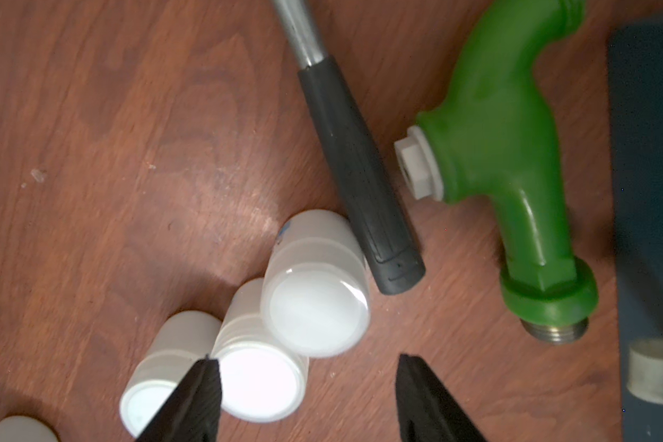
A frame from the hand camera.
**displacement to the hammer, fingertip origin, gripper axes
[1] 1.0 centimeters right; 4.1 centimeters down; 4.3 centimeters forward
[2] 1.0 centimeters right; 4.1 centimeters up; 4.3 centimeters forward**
[2]

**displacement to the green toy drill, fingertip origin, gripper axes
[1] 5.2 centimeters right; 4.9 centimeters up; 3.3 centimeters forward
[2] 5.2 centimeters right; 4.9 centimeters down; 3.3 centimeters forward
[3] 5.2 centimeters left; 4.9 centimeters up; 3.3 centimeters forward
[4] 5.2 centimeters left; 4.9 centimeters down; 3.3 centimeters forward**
[1]

